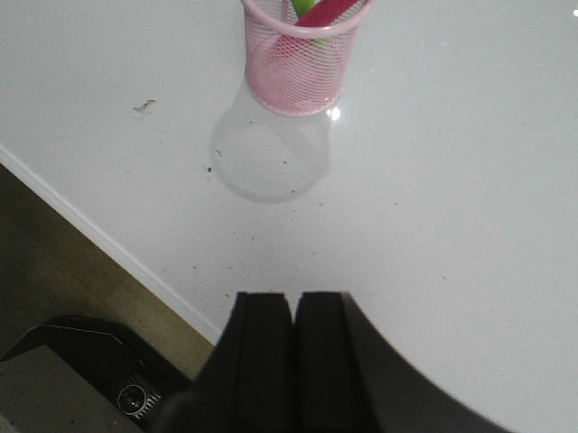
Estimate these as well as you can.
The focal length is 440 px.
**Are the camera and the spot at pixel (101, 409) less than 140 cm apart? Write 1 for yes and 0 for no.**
1

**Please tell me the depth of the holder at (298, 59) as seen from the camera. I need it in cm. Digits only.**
29.3

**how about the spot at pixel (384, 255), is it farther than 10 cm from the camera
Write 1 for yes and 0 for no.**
1

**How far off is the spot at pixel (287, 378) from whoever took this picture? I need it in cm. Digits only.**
8.3

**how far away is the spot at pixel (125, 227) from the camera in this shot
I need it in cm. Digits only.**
31.7

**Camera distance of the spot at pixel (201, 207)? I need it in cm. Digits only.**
32.6

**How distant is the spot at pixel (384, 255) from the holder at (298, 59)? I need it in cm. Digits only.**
14.9

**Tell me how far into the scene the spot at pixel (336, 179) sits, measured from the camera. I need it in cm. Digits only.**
34.1

